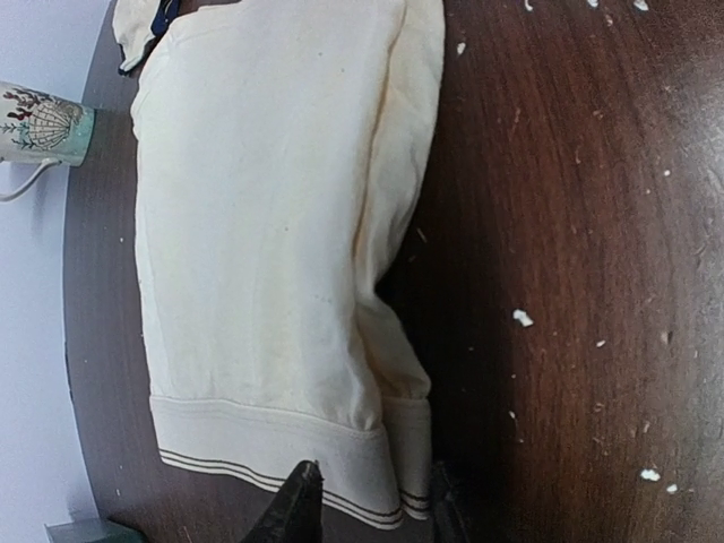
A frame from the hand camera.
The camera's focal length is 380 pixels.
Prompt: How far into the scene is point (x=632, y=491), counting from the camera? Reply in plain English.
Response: 6.6 centimetres.

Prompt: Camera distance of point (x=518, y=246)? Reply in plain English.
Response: Around 8.5 centimetres.

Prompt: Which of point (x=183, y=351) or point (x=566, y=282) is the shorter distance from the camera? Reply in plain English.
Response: The closer one is point (x=566, y=282).

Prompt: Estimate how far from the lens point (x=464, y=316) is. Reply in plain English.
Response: The camera is 9.3 centimetres from point (x=464, y=316).

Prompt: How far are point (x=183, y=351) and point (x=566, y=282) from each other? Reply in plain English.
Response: About 14.0 centimetres, straight-line.

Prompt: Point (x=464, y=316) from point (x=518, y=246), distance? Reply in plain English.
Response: approx 2.2 centimetres

